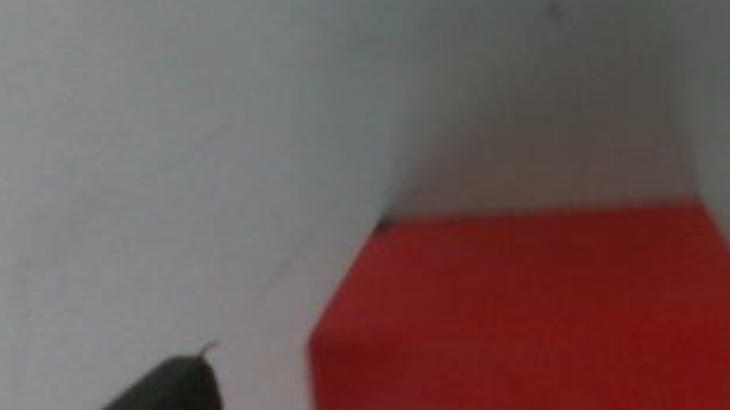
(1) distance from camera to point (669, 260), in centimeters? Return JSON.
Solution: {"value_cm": 13.0}
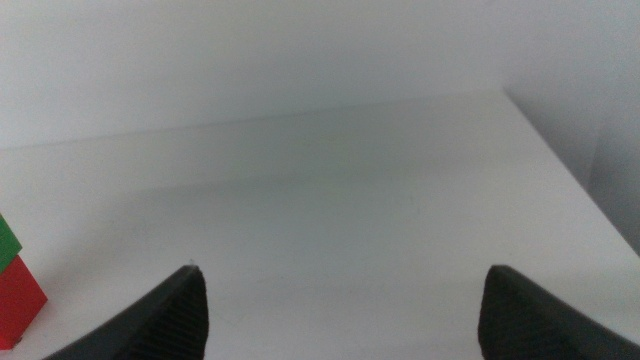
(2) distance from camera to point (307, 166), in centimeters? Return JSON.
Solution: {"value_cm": 51.5}
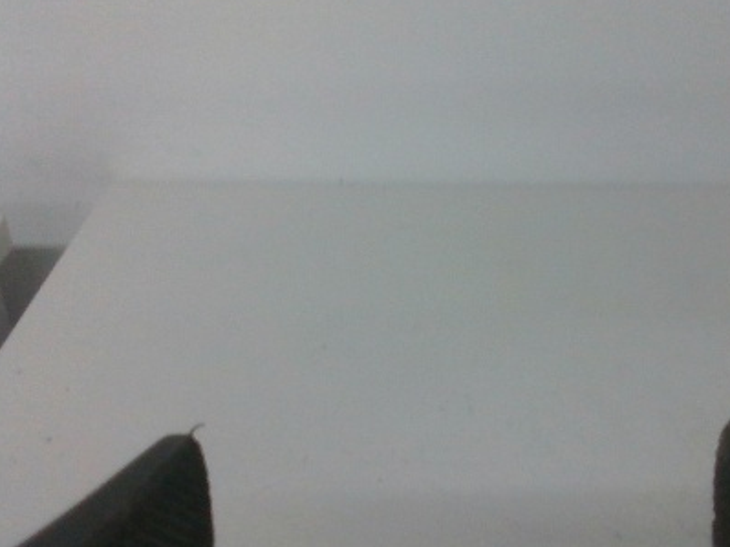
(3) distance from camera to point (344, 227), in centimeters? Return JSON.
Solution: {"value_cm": 57.2}
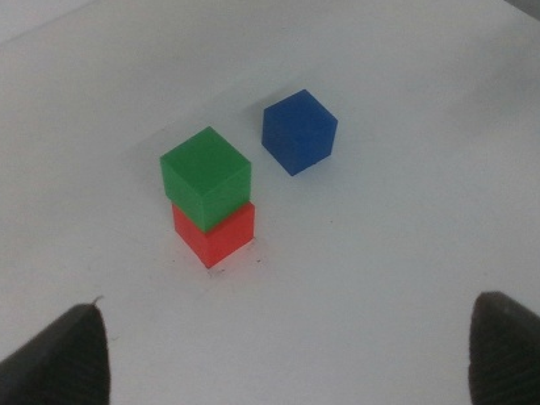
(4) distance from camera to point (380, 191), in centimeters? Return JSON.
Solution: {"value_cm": 55.4}
